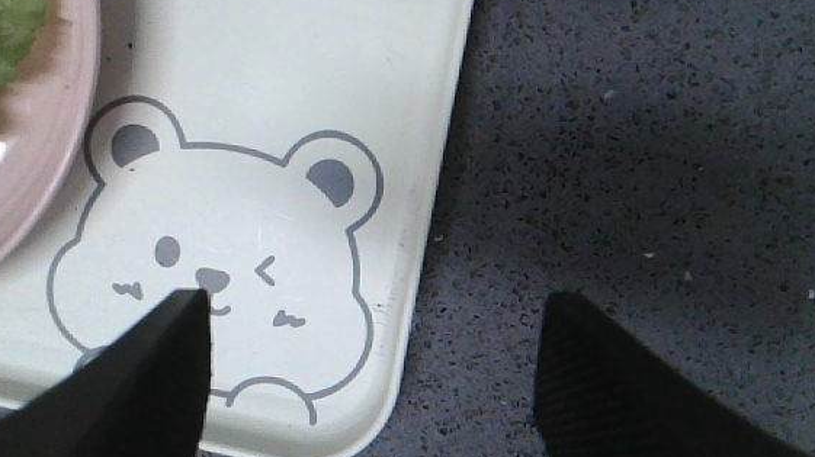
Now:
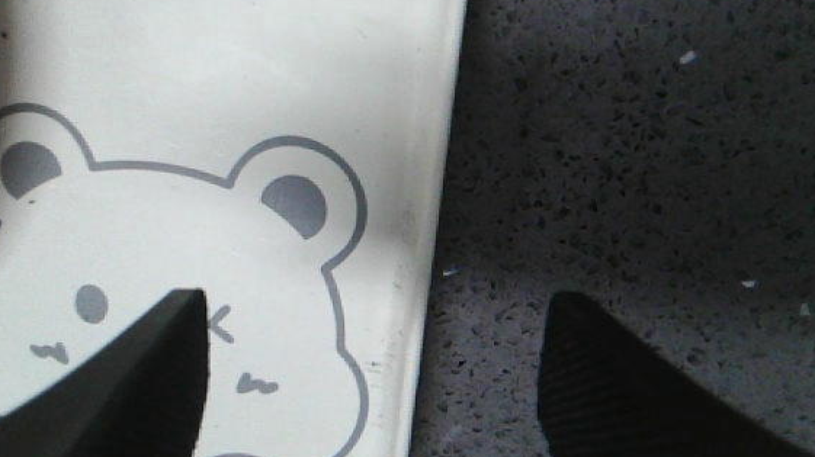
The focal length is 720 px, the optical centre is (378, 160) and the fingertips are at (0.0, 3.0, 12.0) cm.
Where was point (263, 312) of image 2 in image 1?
[299, 262]
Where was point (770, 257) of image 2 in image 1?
[663, 236]
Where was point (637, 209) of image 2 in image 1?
[572, 197]
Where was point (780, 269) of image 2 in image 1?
[671, 245]
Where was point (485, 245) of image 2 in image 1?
[466, 220]
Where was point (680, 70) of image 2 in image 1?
[604, 102]
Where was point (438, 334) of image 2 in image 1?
[428, 286]
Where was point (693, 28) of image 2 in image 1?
[613, 74]
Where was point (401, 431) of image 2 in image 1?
[396, 362]
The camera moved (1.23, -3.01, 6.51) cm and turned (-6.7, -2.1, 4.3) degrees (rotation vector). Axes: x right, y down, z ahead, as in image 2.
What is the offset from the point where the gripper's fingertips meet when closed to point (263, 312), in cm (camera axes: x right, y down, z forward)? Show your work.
In image 1: (299, 262)
Lens distortion: small
Without the rotation = (299, 262) rotated by (6.7, 2.1, -4.3) degrees = (331, 182)
Shift in y = 182 - 312 = -130 px
Pixels from centre = 182 - 160 = 22 px
Depth = (focal length * move down - pixels from centre * move ahead) / shift = (720 * (-3.01) - 22 * 6.51) / (-130) = (-2167.2 - 143.22) / (-130) = -2310.42 / (-130) = 17.8 cm
Right of the camera = (x - centre x) * depth / focal length = (263 - 378) * 17.8 / 720 = -2.8 cm
Down from the camera = (y - centre y) * depth / focal length = (312 - 160) * 17.8 / 720 = 3.8 cm
From the fingertips = (right, down, depth) - fingertips = (-2.8, 3.8, 17.8) - (0.0, 3.0, 12.0) = (-2.8, 0.8, 5.8) cm
Between the fingers? no
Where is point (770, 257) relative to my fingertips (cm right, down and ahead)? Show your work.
In image 1: (663, 236)
Lens distortion: small
Without the rotation = (663, 236) rotated by (6.7, 2.1, -4.3) degrees = (695, 129)
Shift in y = 129 - 257 = -128 px
Pixels from centre = 129 - 160 = -31 px
Depth = (focal length * move down - pixels from centre * move ahead) / shift = (720 * (-3.01) - (-31) * 6.51) / (-128) = (-2167.2 - (-201.81)) / (-128) = -1965.39 / (-128) = 15.4 cm
Right of the camera = (x - centre x) * depth / focal length = (770 - 378) * 15.4 / 720 = 8.4 cm
Down from the camera = (y - centre y) * depth / focal length = (257 - 160) * 15.4 / 720 = 2.1 cm
From the fingertips = (right, down, depth) - fingertips = (8.4, 2.1, 15.4) - (0.0, 3.0, 12.0) = (8.4, -0.9, 3.4) cm
Between the fingers? no
